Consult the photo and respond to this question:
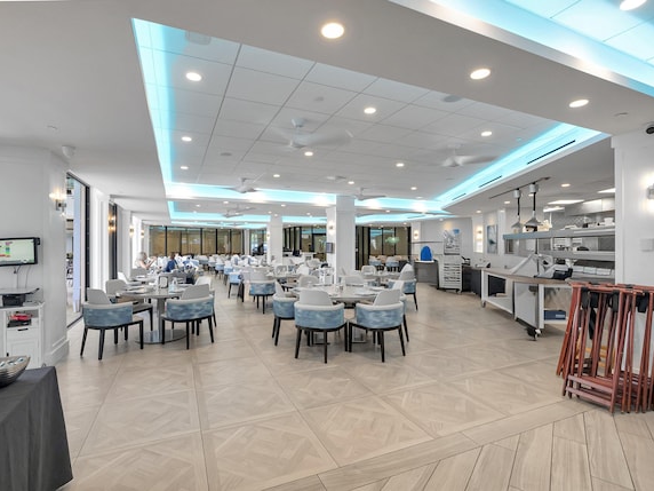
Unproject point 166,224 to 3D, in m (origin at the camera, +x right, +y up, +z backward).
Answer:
(-10.79, 1.39, -23.89)

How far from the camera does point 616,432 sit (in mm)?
2943

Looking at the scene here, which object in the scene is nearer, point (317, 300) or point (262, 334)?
point (317, 300)

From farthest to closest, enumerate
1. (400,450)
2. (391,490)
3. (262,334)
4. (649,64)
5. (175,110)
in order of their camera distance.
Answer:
1. (262,334)
2. (175,110)
3. (649,64)
4. (400,450)
5. (391,490)

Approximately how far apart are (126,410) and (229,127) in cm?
381

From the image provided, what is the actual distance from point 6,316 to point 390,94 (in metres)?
5.29

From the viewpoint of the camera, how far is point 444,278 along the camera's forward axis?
11.9 metres

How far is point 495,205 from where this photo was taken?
38.4 feet

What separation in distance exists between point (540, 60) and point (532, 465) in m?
2.84

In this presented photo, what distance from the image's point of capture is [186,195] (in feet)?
33.2

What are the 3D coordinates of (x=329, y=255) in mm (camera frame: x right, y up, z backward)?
(105, -359, -12563)

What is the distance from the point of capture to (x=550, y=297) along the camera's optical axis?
611 cm

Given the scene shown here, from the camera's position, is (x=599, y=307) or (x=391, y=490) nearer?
(x=391, y=490)

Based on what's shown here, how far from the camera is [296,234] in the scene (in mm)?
26250

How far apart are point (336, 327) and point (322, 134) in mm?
2482

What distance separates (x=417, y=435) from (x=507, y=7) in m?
3.27

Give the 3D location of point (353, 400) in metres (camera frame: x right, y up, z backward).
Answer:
(0.27, -1.53, -3.53)

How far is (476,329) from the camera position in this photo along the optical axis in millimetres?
6613

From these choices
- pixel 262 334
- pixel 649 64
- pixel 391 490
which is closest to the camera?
pixel 391 490

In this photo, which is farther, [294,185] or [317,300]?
[294,185]

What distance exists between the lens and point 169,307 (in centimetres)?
531

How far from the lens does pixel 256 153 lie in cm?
664

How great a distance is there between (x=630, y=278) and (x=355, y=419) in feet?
11.2
